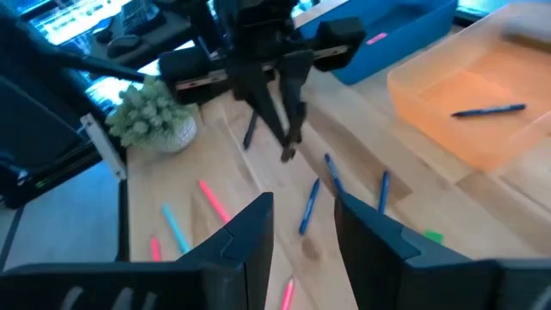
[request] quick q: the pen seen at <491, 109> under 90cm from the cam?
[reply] Yes.
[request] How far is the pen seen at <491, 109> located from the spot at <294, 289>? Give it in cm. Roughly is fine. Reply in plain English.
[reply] Just about 37cm.
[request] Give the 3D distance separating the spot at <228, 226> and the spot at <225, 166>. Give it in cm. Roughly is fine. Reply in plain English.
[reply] About 44cm.
